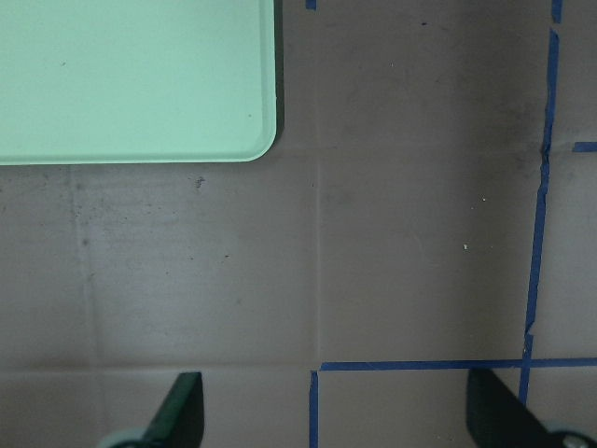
Query: Where along the depth axis is the mint-green tray at pixel (131, 75), counting from the camera in cm? No need to be exact. Answer in a sentence.
Result: I'd say 42 centimeters.
Query: Let me know the depth of the spot at pixel (167, 383). (Unit: cm) No need to be exact. Answer in a sentence.
Result: The depth is 48 centimeters.
Query: Say how far the mint-green tray at pixel (131, 75) is from the spot at pixel (520, 359). (Unit: cm) No need to be exact. Tell me briefly.
Result: Around 51 centimeters.
Query: Which is at a greater distance from the camera, the spot at pixel (558, 58) or the spot at pixel (309, 407)? Answer in a sentence.
Result: The spot at pixel (309, 407) is the more distant one.
Query: please estimate depth for the spot at pixel (298, 77)
(Unit: cm) No need to be exact. Answer in a sentence.
Result: Its depth is about 42 centimeters.
Query: Has the spot at pixel (520, 359) got more than 20 centimeters of space between it and the camera?
Result: yes
